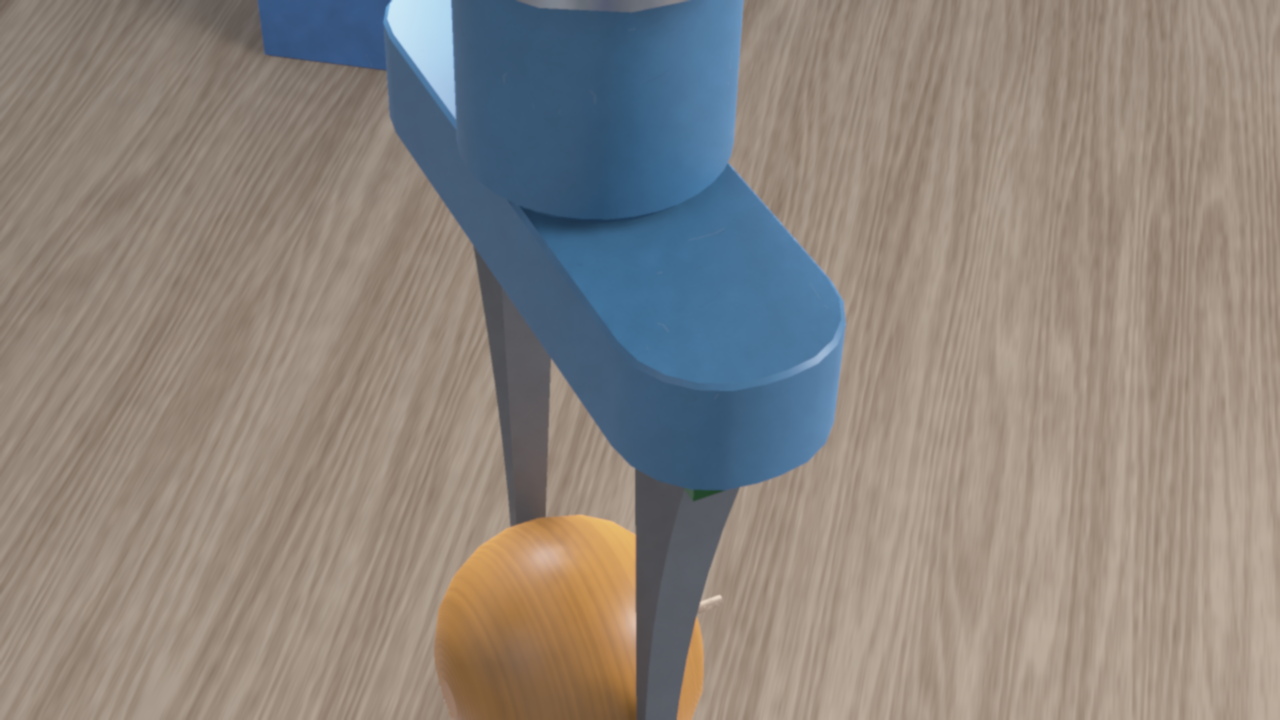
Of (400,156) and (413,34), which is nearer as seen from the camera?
(413,34)

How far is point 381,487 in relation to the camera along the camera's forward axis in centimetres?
169.8

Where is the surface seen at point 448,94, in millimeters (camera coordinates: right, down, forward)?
(-37, -51, 400)

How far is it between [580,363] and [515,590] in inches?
4.20

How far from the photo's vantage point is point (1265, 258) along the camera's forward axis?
1.938 m

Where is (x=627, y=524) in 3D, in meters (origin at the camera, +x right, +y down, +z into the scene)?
(-0.010, 0.133, 1.669)

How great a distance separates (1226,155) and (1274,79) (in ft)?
0.520

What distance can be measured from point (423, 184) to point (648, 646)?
161.4 centimetres

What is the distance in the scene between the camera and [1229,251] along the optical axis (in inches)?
76.59

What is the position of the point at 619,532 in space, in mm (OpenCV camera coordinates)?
(-5, 40, 476)

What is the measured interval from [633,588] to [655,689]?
1.11 inches

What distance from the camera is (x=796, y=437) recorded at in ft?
1.165

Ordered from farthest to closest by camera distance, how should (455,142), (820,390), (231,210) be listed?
(231,210) → (455,142) → (820,390)

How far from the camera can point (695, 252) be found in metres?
0.366

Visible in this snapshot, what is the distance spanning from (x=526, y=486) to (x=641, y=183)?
14.2 centimetres

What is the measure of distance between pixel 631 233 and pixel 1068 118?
180.7 centimetres

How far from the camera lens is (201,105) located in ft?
6.924

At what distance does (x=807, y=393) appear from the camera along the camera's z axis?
0.349 meters

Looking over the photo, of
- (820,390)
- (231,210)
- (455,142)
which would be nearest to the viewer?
(820,390)

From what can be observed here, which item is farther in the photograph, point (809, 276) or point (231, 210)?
point (231, 210)

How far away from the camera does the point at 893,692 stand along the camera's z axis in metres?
1.541

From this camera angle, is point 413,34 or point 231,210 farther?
point 231,210

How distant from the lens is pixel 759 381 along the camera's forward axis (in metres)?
0.342
